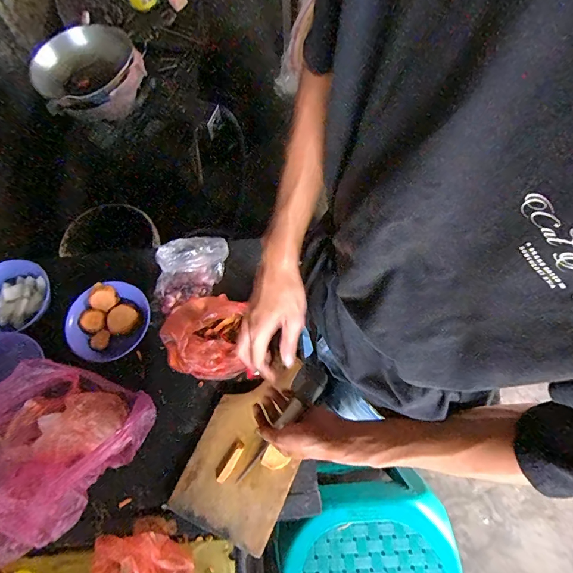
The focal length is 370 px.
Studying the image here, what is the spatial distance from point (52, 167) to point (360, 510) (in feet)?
3.915

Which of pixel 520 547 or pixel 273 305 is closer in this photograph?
pixel 273 305

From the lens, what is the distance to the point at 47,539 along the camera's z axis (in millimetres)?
517

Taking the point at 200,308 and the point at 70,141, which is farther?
the point at 70,141

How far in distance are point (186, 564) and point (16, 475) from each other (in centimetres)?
28.1

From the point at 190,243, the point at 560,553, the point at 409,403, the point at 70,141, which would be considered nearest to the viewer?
the point at 409,403

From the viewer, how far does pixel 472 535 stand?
120.4 centimetres

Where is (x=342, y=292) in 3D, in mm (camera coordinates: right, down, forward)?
(55, 6, 363)

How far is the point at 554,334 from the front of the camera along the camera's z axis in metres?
0.218

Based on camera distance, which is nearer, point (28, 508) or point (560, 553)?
point (28, 508)

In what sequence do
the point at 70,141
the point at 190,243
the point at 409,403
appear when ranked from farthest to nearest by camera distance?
the point at 70,141
the point at 190,243
the point at 409,403

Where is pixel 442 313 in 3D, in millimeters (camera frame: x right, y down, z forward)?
(122, 21, 288)

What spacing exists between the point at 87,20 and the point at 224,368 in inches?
44.97

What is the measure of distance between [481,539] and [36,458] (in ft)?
4.341

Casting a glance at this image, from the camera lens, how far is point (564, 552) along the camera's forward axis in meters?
1.166

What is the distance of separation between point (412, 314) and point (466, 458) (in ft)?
0.554

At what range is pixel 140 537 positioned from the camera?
576 mm

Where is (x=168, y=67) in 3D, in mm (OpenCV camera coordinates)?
(-394, -731, 1234)

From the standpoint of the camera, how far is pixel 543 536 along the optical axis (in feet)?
3.904

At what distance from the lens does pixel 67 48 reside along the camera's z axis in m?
1.076

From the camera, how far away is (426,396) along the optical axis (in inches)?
15.23

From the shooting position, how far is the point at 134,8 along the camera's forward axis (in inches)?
50.71

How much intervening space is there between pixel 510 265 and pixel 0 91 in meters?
1.380
